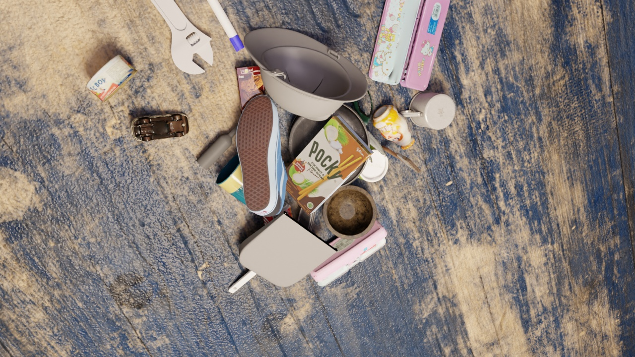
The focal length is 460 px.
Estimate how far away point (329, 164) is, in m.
0.899
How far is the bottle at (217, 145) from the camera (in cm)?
94.4
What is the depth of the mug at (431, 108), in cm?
103.3
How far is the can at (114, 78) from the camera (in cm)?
83.0
